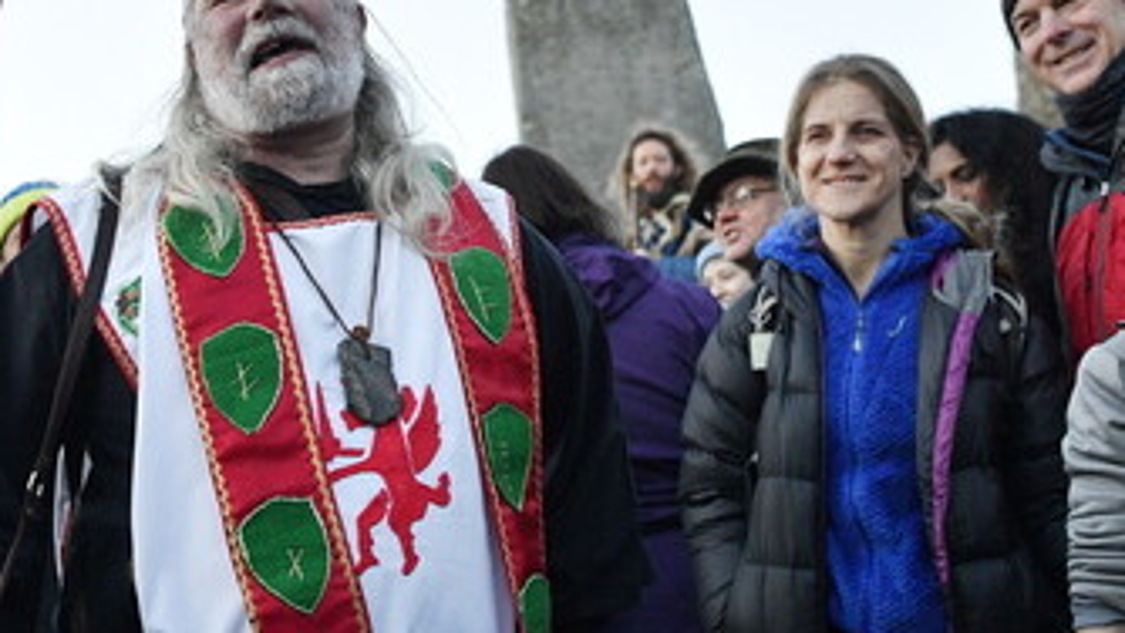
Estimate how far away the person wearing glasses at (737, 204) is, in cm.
393.0
